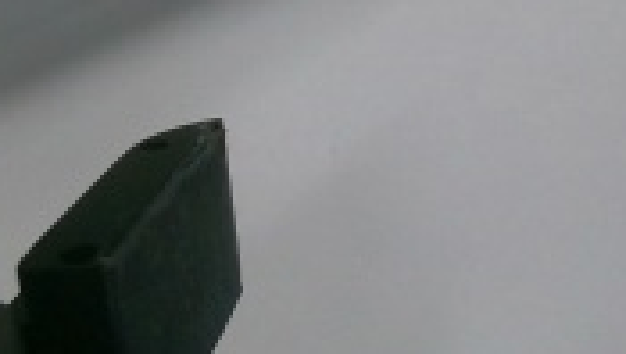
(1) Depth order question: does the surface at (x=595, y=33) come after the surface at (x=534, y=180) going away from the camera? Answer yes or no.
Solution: yes
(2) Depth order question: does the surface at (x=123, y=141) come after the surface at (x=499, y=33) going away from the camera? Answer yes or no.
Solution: no
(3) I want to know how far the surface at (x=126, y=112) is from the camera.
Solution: 20.7 cm
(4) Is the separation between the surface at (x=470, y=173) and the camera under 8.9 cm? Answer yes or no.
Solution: no
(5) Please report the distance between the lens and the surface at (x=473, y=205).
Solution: 20.7 cm
